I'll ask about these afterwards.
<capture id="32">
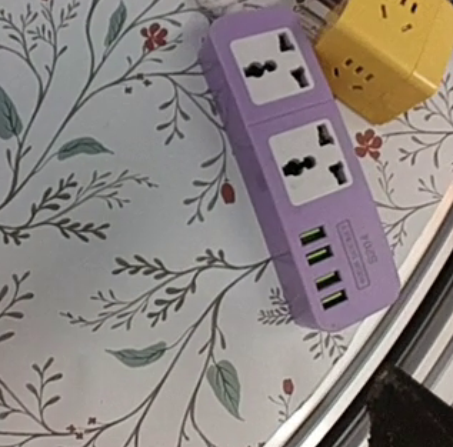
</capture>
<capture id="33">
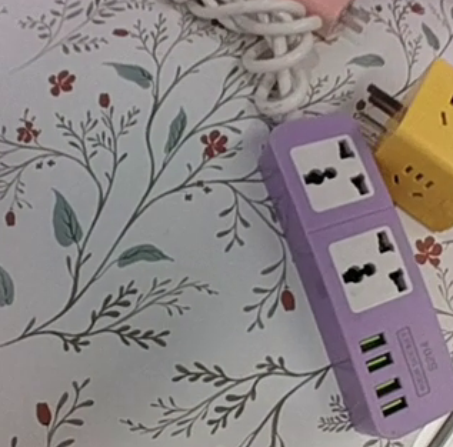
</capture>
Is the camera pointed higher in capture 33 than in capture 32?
yes
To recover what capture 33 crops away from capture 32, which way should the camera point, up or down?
down
